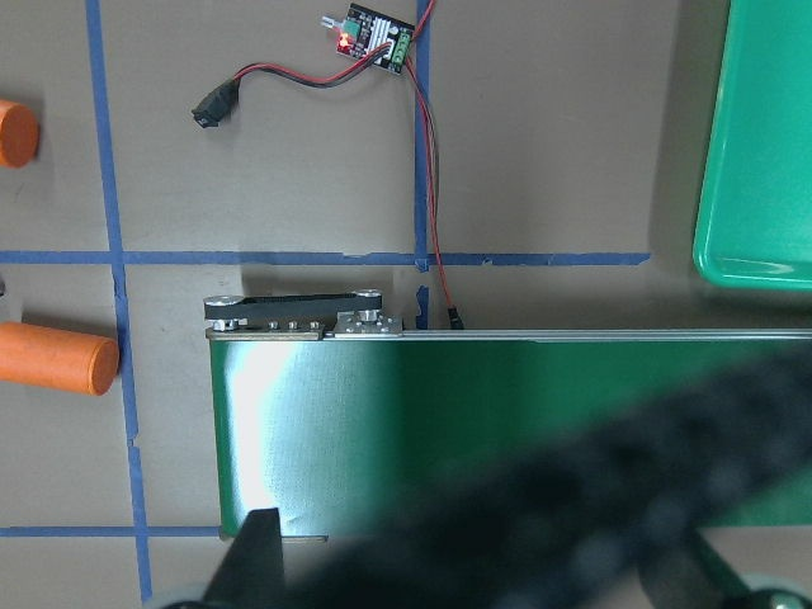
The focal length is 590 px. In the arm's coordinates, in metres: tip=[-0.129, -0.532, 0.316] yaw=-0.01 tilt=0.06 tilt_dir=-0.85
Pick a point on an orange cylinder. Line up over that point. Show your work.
Orange cylinder: at (41, 355)
Going straight down, the gripper lands at: (413, 329)
Error right in the picture: about -0.276 m
Error up in the picture: about -0.017 m
Picture right, in the arm's axes = (cos(yaw), sin(yaw)) = (cos(-0.01), sin(-0.01)) = (1.000, -0.010)
Picture up, in the arm's axes = (-sin(yaw), cos(yaw)) = (0.010, 1.000)
Move = error right * picture right + error up * picture up = -0.276 * (1.000, -0.010) + (-0.017) * (0.010, 1.000) = (-0.276, -0.014) m
Goal = tip + move = (-0.129, -0.532) + (-0.276, -0.014) = (-0.405, -0.546) m
Distance to move = sqrt((-0.276)^2 + (-0.014)^2) = 0.276 m
Lined up before the move (within 0.02 m)? 0.276 >= 0.02, so no
